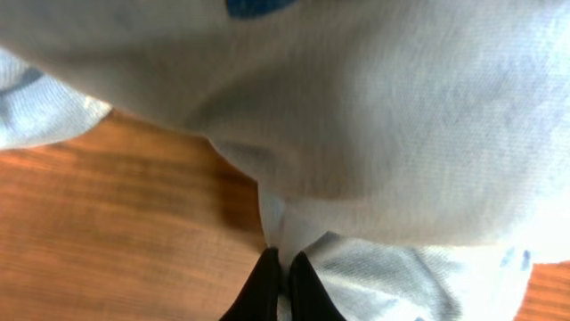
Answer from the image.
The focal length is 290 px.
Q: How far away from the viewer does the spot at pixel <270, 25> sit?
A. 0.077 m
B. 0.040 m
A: A
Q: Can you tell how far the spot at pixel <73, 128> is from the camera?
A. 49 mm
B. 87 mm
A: B
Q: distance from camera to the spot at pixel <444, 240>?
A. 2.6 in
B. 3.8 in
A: B
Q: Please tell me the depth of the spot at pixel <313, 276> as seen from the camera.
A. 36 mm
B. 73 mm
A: B
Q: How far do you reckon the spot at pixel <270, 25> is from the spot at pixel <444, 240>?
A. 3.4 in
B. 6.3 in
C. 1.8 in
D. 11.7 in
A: A
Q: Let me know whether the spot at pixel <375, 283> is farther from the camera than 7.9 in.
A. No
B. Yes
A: A
